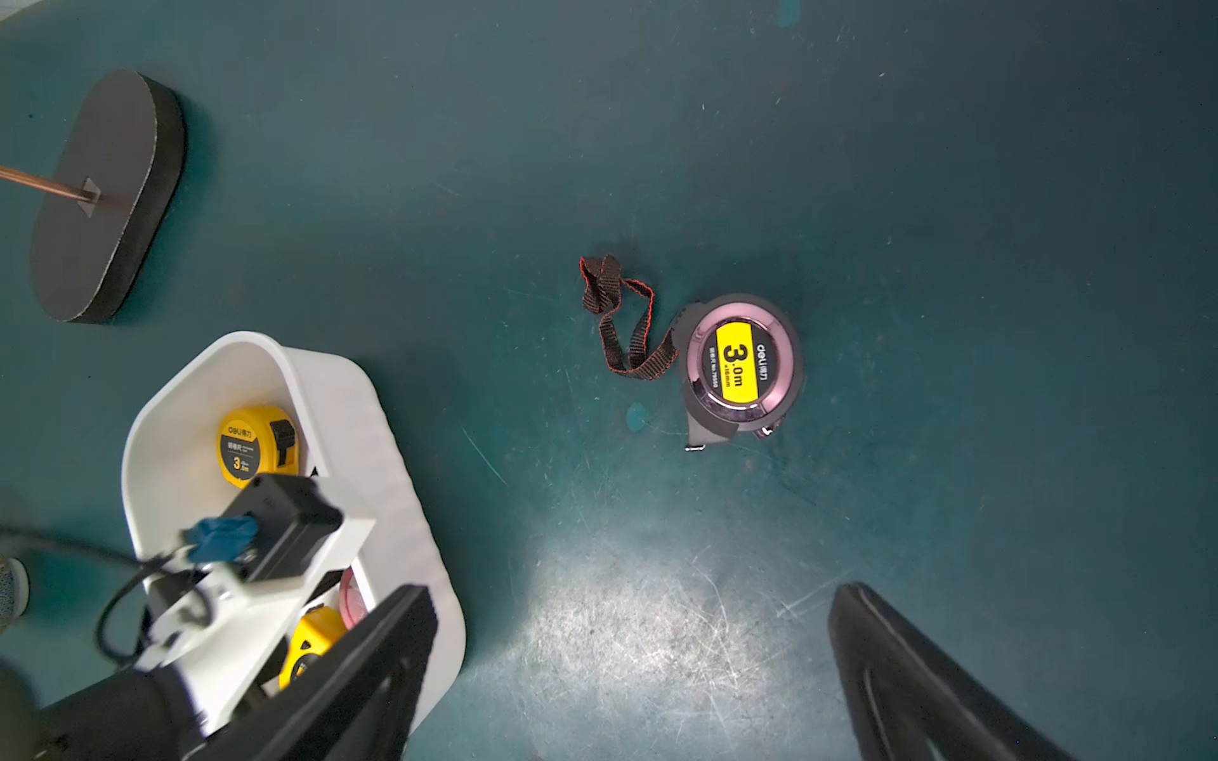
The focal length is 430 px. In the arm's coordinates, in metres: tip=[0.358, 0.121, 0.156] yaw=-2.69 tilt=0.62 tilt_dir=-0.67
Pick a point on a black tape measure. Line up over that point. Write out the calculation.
Black tape measure: pixel (733, 339)
Going straight down, the gripper lands at: (698, 495)
Offset right in the picture ≈ 0.021 m
Offset up in the picture ≈ 0.074 m
Picture right, in the arm's axes = (cos(yaw), sin(yaw)) = (cos(-2.69), sin(-2.69)) = (-0.900, -0.436)
Picture up, in the arm's axes = (-sin(yaw), cos(yaw)) = (0.436, -0.900)
Move = offset right · picture right + offset up · picture up = 0.021 · (-0.900, -0.436) + 0.074 · (0.436, -0.900) = (0.013, -0.076) m
New position = tip + move = (0.358, 0.121) + (0.013, -0.076) = (0.371, 0.045) m
Distance to move = √(0.013² + (-0.076)²) = 0.077 m
Lined up before moving (within 0.02 m)? 0.077 ≥ 0.02, so no
